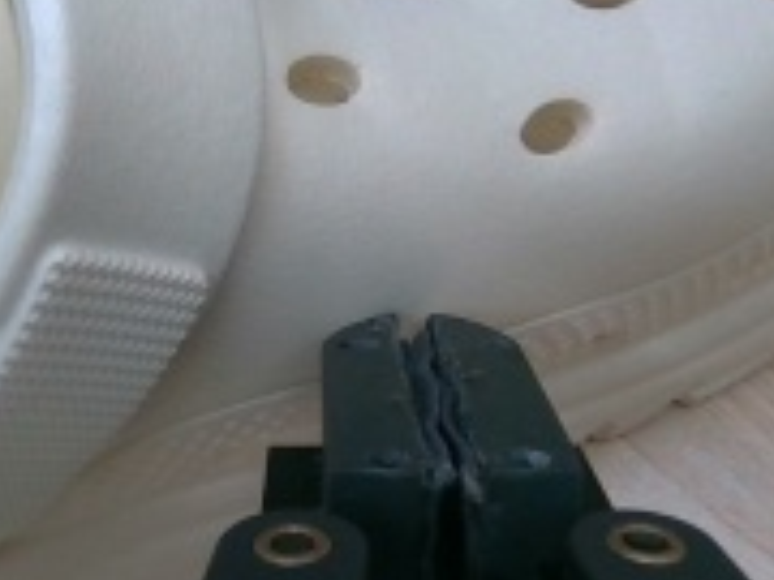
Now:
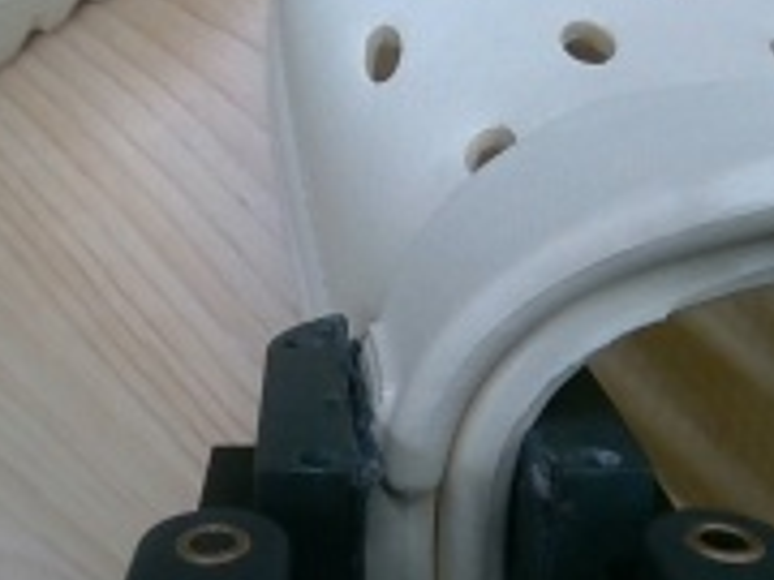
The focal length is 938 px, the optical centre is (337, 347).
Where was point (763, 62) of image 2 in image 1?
out of view
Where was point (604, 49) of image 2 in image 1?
out of view
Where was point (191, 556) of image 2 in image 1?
on the gripper
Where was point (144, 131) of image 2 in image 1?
out of view
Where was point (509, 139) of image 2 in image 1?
out of view
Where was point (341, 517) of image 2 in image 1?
on the gripper
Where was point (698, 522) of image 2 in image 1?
on the gripper
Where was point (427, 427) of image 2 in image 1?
out of view
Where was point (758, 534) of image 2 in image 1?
on the gripper
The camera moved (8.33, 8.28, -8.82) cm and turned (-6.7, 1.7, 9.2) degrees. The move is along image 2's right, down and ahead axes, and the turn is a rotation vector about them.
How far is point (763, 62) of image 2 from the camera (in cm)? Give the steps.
Match in image 1: out of view, so can't triangulate
Depth ≈ 9.7 cm
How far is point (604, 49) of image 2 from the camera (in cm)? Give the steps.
Match in image 1: out of view, so can't triangulate
Depth ≈ 9.8 cm
